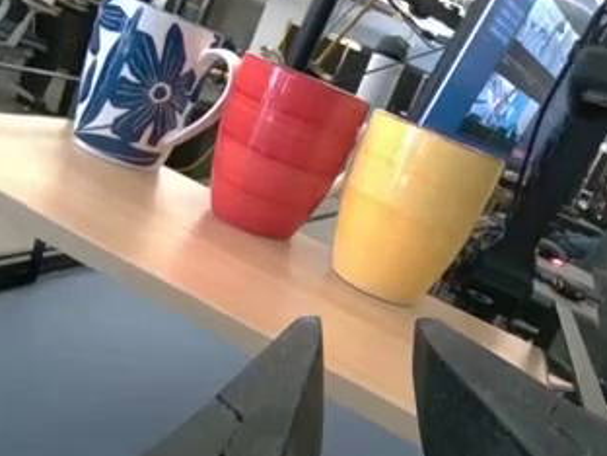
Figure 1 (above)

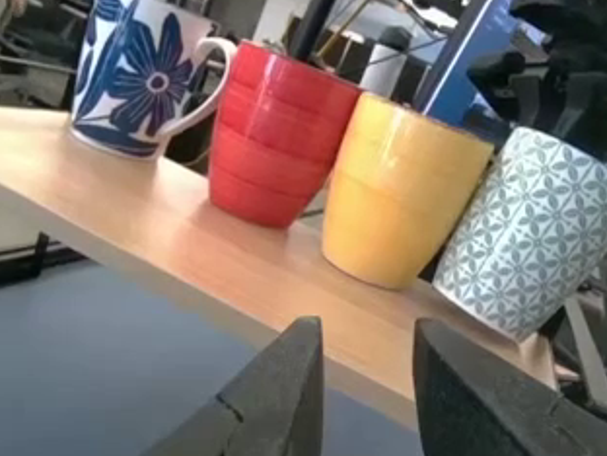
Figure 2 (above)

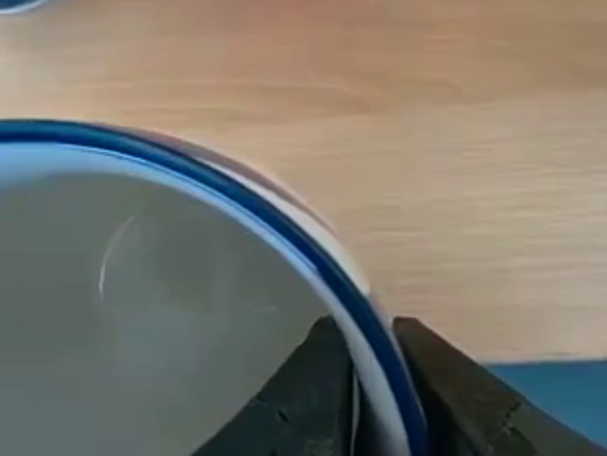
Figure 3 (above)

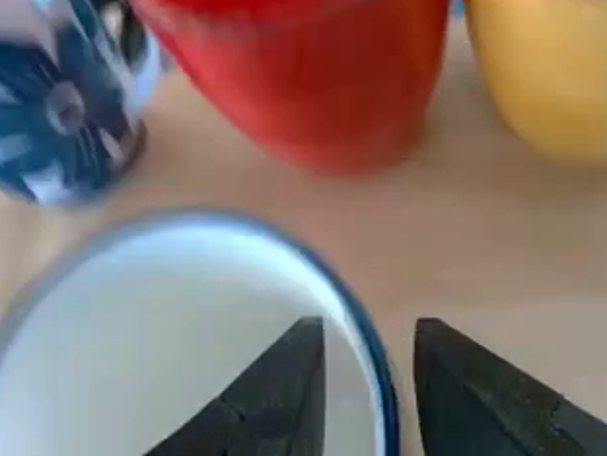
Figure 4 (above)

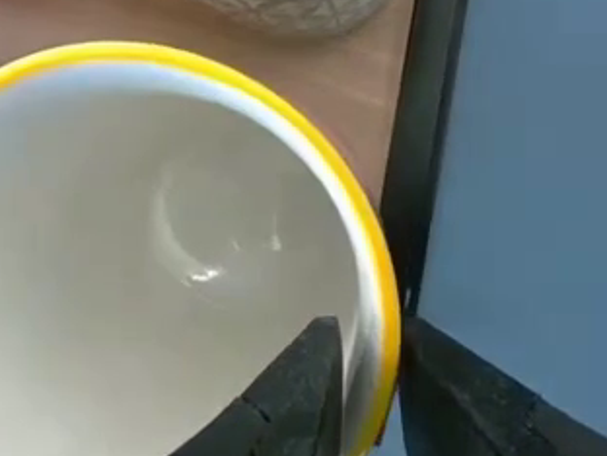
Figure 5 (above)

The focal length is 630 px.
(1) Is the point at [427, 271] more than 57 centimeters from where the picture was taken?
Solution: no
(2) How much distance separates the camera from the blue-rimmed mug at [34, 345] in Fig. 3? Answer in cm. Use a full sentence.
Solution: Relative to the camera, the blue-rimmed mug at [34, 345] in Fig. 3 sits at a depth of 12.1 centimeters.
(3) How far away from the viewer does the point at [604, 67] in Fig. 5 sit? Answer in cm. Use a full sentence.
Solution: The depth of the point at [604, 67] in Fig. 5 is 32.1 centimeters.
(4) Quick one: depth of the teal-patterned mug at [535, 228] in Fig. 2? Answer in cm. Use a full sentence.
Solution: The teal-patterned mug at [535, 228] in Fig. 2 lies at roughly 33.1 centimeters from the camera.
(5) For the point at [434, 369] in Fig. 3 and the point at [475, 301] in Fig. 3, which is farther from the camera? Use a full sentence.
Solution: In terms of distance to the camera, between the point at [434, 369] in Fig. 3 and the point at [475, 301] in Fig. 3 the larger belongs to the point at [475, 301] in Fig. 3.
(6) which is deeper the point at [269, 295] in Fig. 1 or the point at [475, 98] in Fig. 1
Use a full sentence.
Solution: Looking at the point at [269, 295] in Fig. 1 and the point at [475, 98] in Fig. 1, the one further back is the point at [475, 98] in Fig. 1.
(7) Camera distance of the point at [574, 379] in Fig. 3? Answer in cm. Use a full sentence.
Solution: From where the picture was taken, the point at [574, 379] in Fig. 3 is about 17.1 centimeters away.
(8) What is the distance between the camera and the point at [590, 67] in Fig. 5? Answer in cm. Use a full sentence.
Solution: The depth of the point at [590, 67] in Fig. 5 is 32.2 centimeters.
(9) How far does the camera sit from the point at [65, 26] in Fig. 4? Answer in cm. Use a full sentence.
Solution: Seen from the camera, the point at [65, 26] in Fig. 4 lies at a depth of 20.1 centimeters.
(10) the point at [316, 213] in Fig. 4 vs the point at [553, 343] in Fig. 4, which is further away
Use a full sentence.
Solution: Of the point at [316, 213] in Fig. 4 and the point at [553, 343] in Fig. 4, the one farther from the camera is the point at [316, 213] in Fig. 4.
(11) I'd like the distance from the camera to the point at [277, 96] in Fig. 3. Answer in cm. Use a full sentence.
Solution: The image puts the point at [277, 96] in Fig. 3 at a depth of 20.6 centimeters.
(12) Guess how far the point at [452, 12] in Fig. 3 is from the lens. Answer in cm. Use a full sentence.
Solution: The point at [452, 12] in Fig. 3 appears at a camera distance of 19.9 centimeters.
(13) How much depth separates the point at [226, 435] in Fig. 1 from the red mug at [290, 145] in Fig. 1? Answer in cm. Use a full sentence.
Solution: The offset in depth of the red mug at [290, 145] in Fig. 1 relative to the point at [226, 435] in Fig. 1 is 32.2 centimeters.
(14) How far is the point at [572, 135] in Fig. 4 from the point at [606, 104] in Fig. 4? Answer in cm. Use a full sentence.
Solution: A string stretched from the point at [572, 135] in Fig. 4 to the point at [606, 104] in Fig. 4 would measure 2.5 centimeters.
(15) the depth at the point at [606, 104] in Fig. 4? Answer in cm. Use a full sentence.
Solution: The range from the camera to the point at [606, 104] in Fig. 4 is 16.5 centimeters.
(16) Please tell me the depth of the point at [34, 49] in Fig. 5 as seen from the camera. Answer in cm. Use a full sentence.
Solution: The estimated depth of the point at [34, 49] in Fig. 5 from the camera is 22.9 centimeters.
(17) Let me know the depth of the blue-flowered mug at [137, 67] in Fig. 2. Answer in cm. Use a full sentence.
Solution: From the lens, the blue-flowered mug at [137, 67] in Fig. 2 is about 42.1 centimeters away.
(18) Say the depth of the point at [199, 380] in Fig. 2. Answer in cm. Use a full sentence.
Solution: Measured from the camera, the point at [199, 380] in Fig. 2 is 48.7 centimeters away.
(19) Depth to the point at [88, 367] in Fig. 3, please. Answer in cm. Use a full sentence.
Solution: The distance between the lens and the point at [88, 367] in Fig. 3 is 12.3 centimeters.
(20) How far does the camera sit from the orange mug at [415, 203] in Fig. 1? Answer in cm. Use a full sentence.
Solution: The camera is separated from the orange mug at [415, 203] in Fig. 1 by 35.6 centimeters.
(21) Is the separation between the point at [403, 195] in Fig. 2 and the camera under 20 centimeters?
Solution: no
